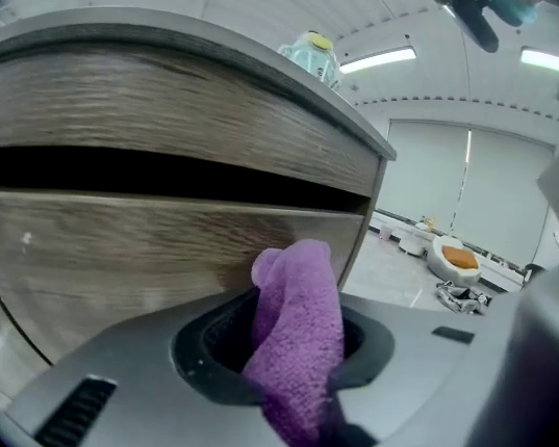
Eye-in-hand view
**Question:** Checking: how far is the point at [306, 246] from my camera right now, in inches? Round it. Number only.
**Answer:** 4

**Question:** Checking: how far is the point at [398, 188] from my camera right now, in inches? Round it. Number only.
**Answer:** 110

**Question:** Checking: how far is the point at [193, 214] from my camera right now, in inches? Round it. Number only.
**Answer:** 3

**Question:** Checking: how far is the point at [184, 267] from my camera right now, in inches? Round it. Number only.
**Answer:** 3

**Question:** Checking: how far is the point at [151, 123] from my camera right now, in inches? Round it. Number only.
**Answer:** 2

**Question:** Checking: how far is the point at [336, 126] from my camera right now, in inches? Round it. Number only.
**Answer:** 4

